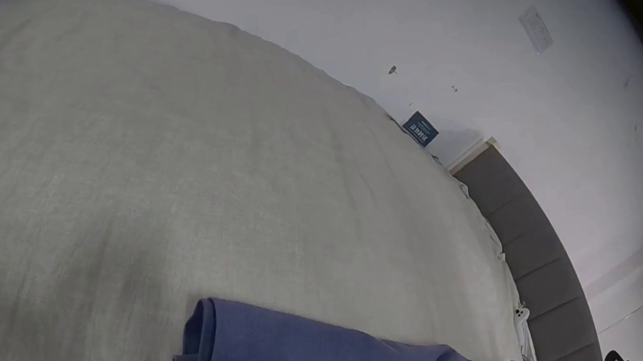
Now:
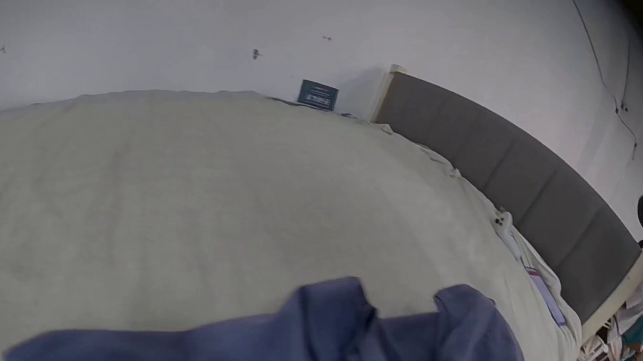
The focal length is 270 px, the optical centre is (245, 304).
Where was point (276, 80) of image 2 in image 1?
[396, 100]
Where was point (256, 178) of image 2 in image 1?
[425, 230]
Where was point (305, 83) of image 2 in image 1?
[416, 114]
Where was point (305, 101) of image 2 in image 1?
[408, 129]
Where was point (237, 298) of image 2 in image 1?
[437, 332]
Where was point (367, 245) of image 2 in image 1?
[467, 311]
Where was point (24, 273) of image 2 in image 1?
[340, 256]
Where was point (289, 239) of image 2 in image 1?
[445, 295]
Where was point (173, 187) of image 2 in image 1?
[395, 218]
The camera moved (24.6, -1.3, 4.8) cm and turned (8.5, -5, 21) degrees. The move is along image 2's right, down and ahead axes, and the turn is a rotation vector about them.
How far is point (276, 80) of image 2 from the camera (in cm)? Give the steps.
Same point in image 1: (396, 100)
Lens distortion: too large to triangulate
Depth by eye ~ 82.3 cm
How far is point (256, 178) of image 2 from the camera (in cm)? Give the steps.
Same point in image 1: (425, 230)
Lens distortion: too large to triangulate
Depth by eye ~ 30.0 cm
